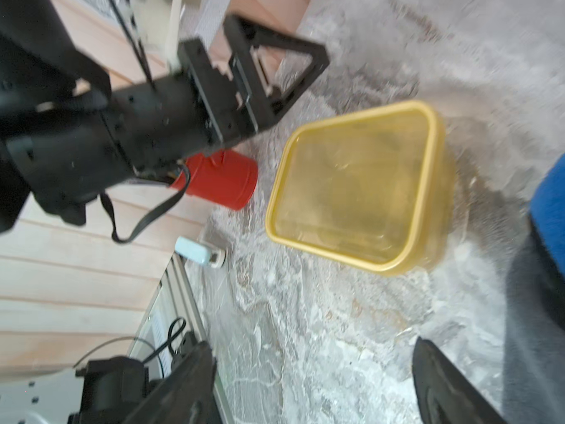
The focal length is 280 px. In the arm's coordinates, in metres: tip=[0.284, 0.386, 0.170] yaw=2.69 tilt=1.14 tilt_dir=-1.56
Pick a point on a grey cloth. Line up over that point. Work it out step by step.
Grey cloth: pixel (564, 407)
Where the gripper would land: (473, 357)
Offset right in the picture ≈ 0.048 m
Offset up in the picture ≈ -0.019 m
Picture right, in the arm's axes = (cos(yaw), sin(yaw)) = (cos(2.69), sin(2.69)) = (-0.900, 0.436)
Picture up, in the arm's axes = (-sin(yaw), cos(yaw)) = (-0.436, -0.900)
Move = offset right × picture right + offset up × picture up = 0.048 × (-0.900, 0.436) + (-0.019) × (-0.436, -0.900) = (-0.035, 0.038) m
Goal = tip + move = (0.284, 0.386) + (-0.035, 0.038) = (0.249, 0.424) m
Length of the move = √((-0.035)² + 0.038²) = 0.052 m
Lined up before the move (within 0.02 m)? 0.052 ≥ 0.02, so no
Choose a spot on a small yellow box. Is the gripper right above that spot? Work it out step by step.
Small yellow box: pixel (361, 194)
Where the gripper would land: (473, 357)
Offset right in the picture ≈ -0.078 m
Offset up in the picture ≈ 0.145 m
Picture right, in the arm's axes = (cos(yaw), sin(yaw)) = (cos(2.69), sin(2.69)) = (-0.900, 0.436)
Picture up, in the arm's axes = (-sin(yaw), cos(yaw)) = (-0.436, -0.900)
Move = offset right × picture right + offset up × picture up = -0.078 × (-0.900, 0.436) + 0.145 × (-0.436, -0.900) = (0.007, -0.165) m
Goal = tip + move = (0.284, 0.386) + (0.007, -0.165) = (0.291, 0.221) m
Length of the move = √(0.007² + (-0.165)²) = 0.165 m
Lined up (within 0.02 m)? 0.165 ≥ 0.02, so no
